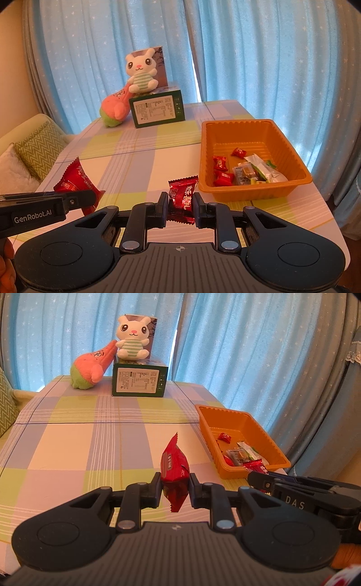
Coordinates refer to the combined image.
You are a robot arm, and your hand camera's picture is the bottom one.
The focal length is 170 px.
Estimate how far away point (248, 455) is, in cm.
42.3
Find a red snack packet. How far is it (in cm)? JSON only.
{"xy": [174, 466], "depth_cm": 13.1}
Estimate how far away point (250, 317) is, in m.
0.70
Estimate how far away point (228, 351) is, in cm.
85.3
